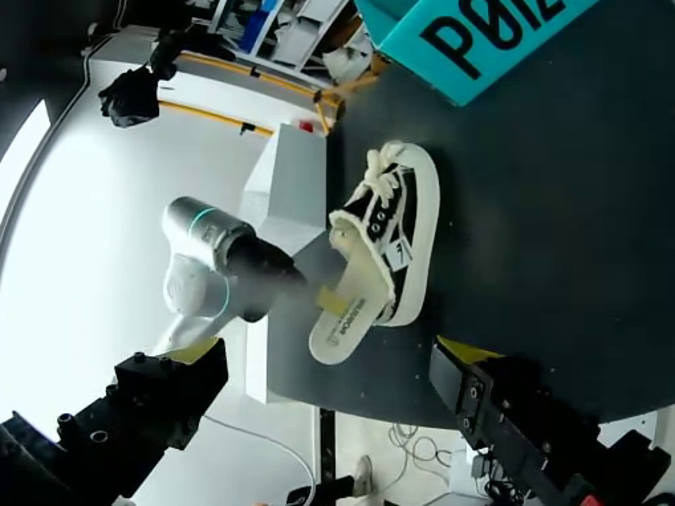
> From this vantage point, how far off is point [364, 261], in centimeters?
35.3 cm
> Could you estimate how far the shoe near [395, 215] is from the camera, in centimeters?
33.9 cm
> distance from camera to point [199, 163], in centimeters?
178.9 cm
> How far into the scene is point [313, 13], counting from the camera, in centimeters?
152.7 cm
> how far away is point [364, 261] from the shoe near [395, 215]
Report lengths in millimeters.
70 mm
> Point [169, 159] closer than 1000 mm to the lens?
nope
